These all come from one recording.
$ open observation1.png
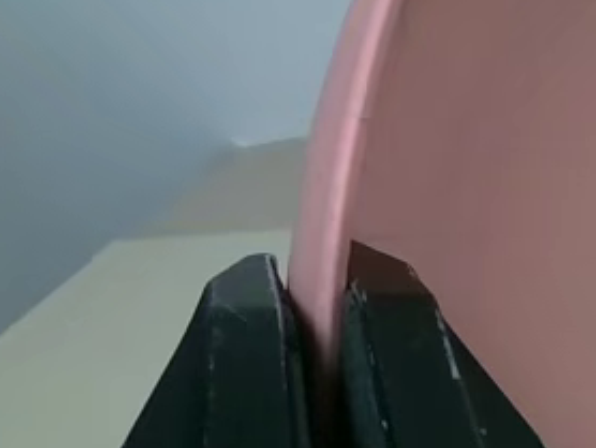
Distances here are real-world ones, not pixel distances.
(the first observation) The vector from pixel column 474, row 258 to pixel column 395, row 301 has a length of 4.6 centimetres.
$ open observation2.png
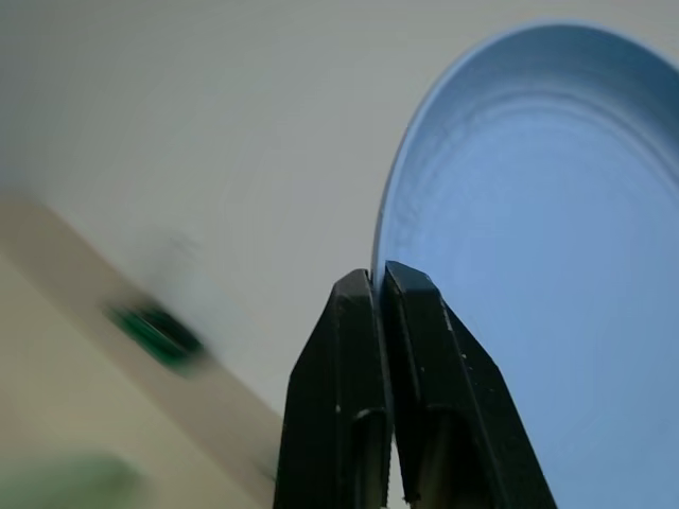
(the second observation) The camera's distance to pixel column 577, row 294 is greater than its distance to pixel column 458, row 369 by 7.0 centimetres.
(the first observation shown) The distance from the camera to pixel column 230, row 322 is 7.3 centimetres.
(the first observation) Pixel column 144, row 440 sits 6.6 centimetres from the camera.
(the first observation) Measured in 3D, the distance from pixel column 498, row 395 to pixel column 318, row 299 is 1.8 centimetres.
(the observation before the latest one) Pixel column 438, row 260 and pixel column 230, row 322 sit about 4.7 centimetres from each other.
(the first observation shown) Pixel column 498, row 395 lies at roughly 7.0 centimetres from the camera.
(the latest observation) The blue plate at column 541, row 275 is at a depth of 13.1 centimetres.
